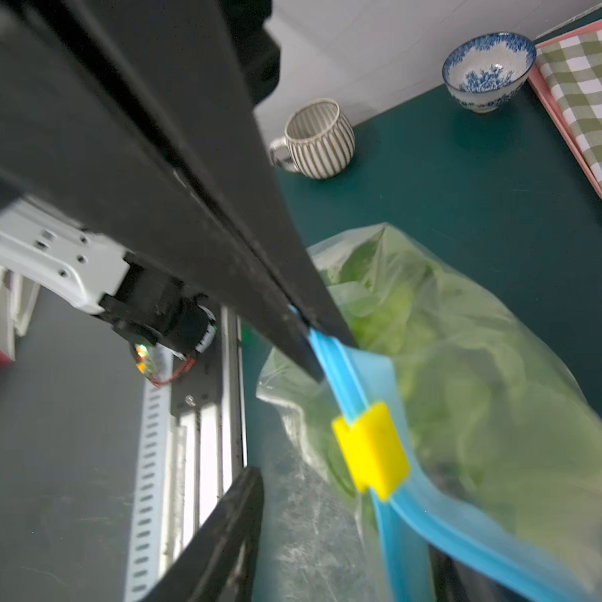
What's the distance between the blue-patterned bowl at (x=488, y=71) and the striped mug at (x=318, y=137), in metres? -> They're about 0.270 m apart.
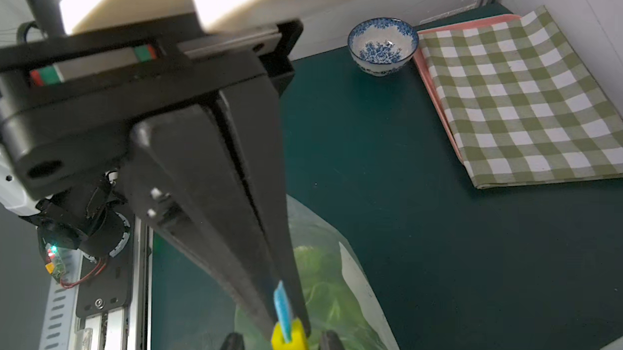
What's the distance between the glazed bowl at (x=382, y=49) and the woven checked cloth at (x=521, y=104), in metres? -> They're about 0.241 m apart.
